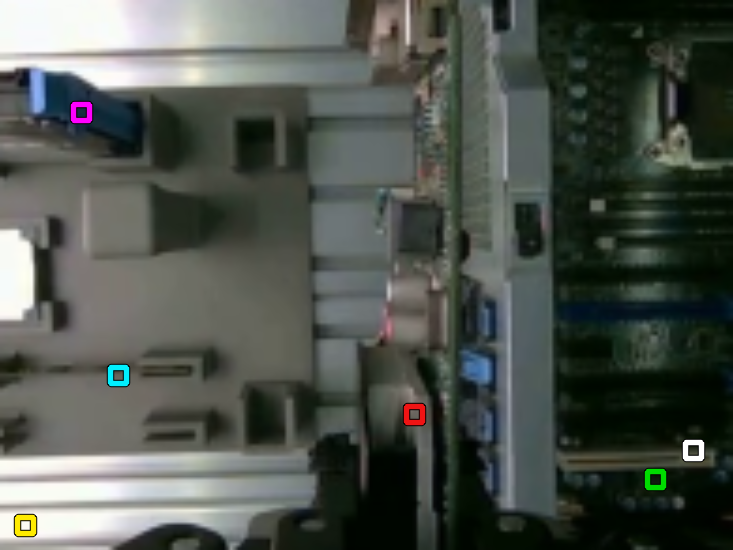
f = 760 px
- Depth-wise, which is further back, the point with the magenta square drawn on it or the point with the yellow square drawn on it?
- The point with the yellow square drawn on it.
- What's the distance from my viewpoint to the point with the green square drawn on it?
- 0.433 m.
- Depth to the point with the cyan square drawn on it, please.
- 0.428 m.
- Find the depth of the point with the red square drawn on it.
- 0.131 m.
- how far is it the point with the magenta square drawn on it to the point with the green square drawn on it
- 0.357 m.
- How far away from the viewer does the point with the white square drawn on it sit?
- 0.422 m.
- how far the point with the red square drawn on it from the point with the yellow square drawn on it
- 0.398 m.
